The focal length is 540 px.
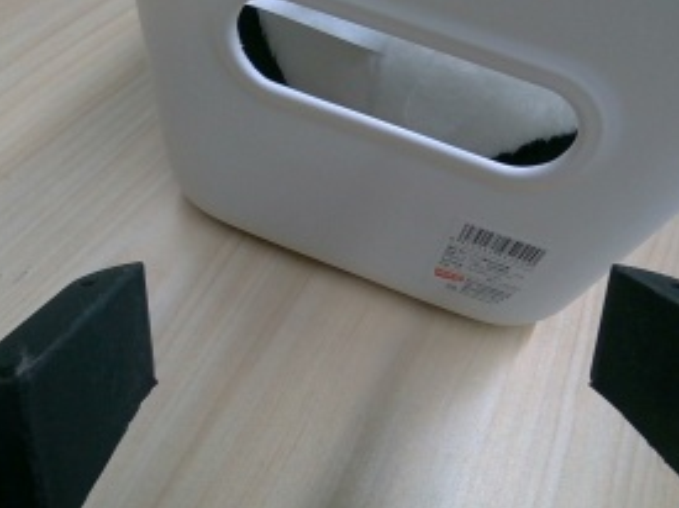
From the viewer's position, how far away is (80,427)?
0.071m

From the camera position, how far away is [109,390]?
79 mm

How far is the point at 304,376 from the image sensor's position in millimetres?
189

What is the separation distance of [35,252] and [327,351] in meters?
0.116

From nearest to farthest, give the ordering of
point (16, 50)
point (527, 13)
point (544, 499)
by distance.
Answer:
point (527, 13) → point (544, 499) → point (16, 50)

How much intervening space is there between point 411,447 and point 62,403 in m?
0.136

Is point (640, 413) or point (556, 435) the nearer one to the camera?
point (640, 413)

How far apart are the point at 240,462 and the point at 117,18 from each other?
0.239 metres

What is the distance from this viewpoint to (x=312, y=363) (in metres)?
0.192

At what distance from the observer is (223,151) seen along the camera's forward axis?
0.605 ft

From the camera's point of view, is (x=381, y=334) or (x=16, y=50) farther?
(x=16, y=50)

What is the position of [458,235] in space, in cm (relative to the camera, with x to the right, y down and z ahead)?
(3.8, -0.6, 17.2)

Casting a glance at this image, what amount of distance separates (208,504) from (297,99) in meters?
0.124

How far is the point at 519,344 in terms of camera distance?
21.0 centimetres

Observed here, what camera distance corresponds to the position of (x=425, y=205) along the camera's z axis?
0.168 meters

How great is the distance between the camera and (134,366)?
88 mm

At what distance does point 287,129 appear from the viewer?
165mm

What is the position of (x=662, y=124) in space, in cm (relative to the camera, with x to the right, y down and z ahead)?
(7.4, -3.0, 12.3)

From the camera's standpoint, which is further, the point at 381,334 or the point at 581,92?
the point at 381,334

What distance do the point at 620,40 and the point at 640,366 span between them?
6.7 cm

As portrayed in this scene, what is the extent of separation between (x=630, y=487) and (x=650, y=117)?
130 mm

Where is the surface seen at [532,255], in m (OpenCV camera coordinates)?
(0.060, 0.000, 0.169)

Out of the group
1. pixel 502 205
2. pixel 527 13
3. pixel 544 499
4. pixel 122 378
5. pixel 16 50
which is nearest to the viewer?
pixel 122 378
